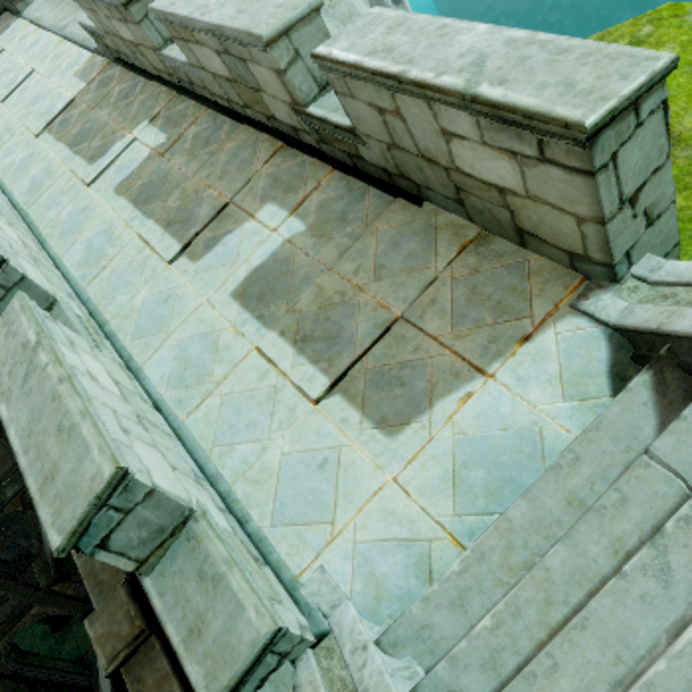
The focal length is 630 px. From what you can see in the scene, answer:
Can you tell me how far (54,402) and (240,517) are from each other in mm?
1528

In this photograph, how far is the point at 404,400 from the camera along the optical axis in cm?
450

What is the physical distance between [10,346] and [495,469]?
3.48 m

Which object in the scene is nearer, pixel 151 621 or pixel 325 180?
pixel 325 180

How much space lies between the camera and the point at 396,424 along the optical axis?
4.43m

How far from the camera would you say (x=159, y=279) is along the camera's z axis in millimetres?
6258

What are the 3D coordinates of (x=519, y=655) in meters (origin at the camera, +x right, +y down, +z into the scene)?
(0.75, 1.40, 3.12)

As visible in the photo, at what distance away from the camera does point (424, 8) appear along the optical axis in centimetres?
4541

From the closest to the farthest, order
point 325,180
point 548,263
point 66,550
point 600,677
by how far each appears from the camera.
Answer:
point 600,677
point 66,550
point 548,263
point 325,180

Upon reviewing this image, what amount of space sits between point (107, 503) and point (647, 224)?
358 cm

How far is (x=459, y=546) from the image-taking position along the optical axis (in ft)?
12.7

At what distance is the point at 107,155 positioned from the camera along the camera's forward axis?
318 inches

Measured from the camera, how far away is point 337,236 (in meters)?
5.56

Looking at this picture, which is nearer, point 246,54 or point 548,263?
point 548,263

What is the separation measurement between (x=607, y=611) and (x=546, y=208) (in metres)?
2.26

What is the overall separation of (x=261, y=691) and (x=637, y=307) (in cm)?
313

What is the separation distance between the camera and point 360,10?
37570 mm

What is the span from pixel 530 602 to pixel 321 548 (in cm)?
139

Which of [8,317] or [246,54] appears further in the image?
[246,54]

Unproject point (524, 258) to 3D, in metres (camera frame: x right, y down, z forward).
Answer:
(1.20, -0.63, 4.67)

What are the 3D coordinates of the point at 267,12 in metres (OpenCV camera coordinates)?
(-0.69, -2.85, 5.25)

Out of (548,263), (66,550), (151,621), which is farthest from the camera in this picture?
(151,621)

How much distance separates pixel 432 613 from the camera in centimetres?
356
